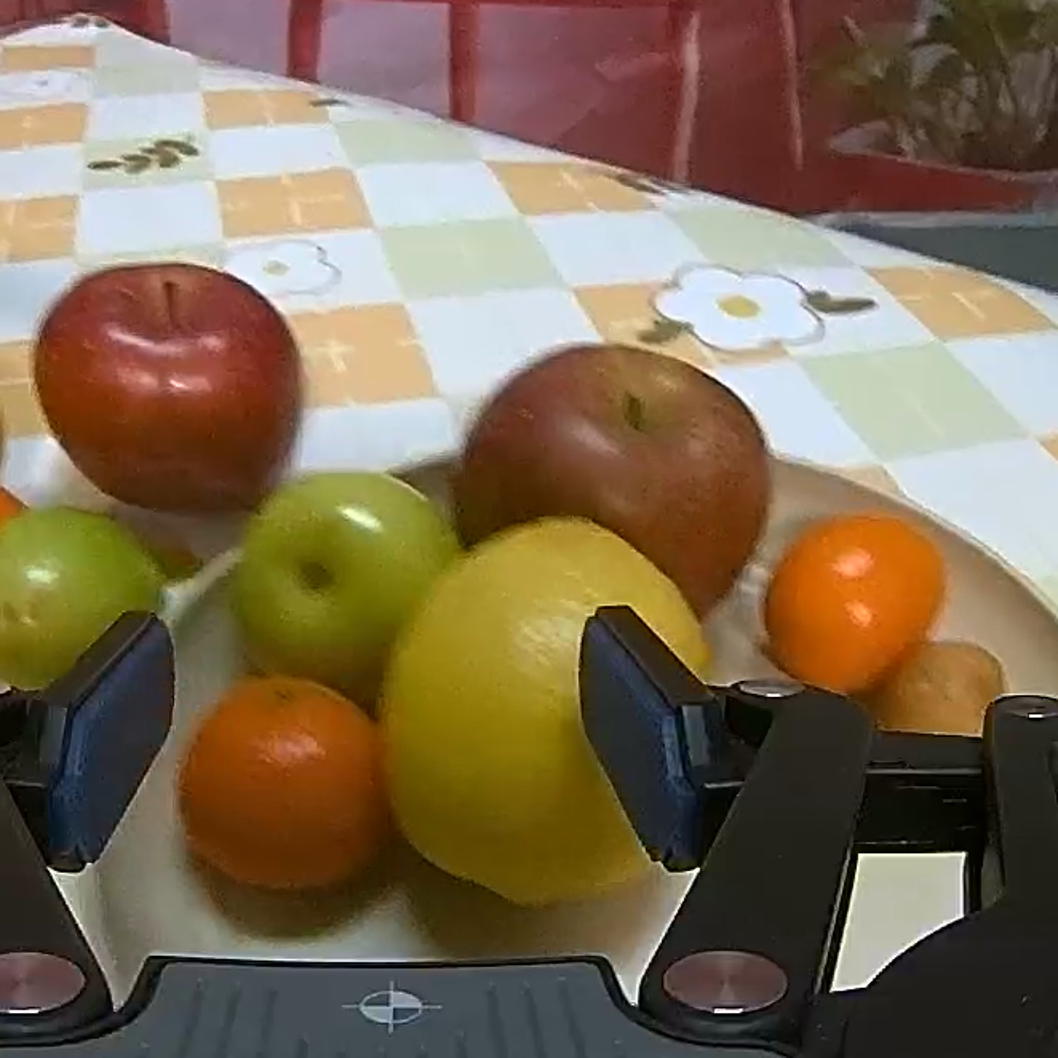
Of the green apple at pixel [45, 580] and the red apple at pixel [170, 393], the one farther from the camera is the red apple.
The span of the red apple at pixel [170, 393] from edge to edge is sixty-four millimetres.
